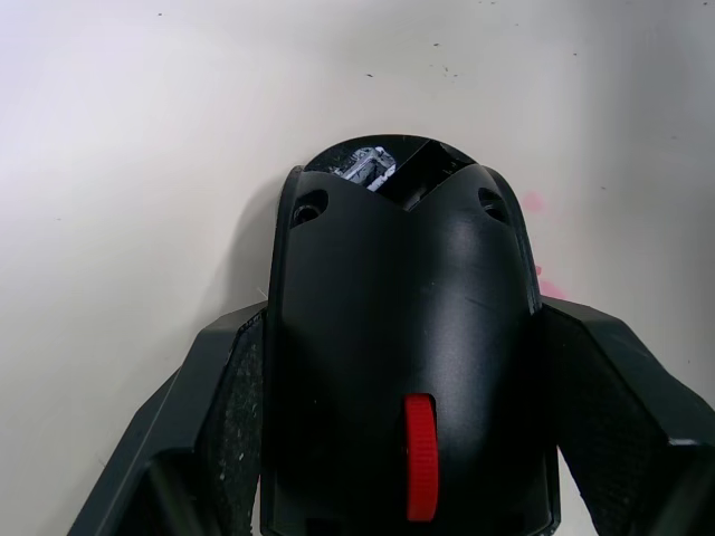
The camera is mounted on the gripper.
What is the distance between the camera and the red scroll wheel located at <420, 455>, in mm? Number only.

71

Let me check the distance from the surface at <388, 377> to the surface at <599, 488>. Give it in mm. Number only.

38

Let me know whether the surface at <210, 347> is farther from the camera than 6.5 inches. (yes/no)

no

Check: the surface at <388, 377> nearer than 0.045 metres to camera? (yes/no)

no

